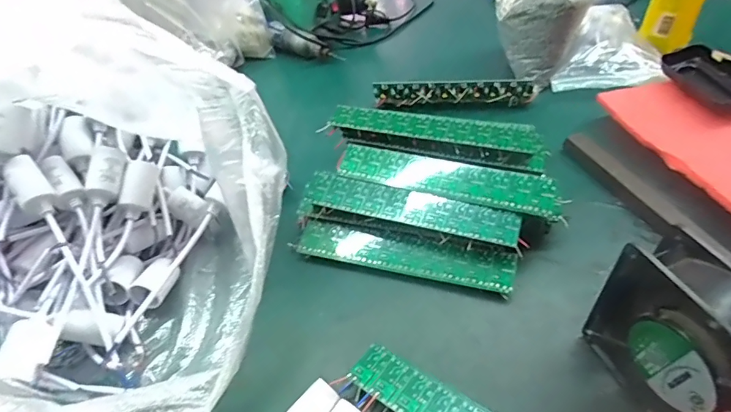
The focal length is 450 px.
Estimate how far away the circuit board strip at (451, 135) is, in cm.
45.8
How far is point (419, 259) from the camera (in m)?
0.417
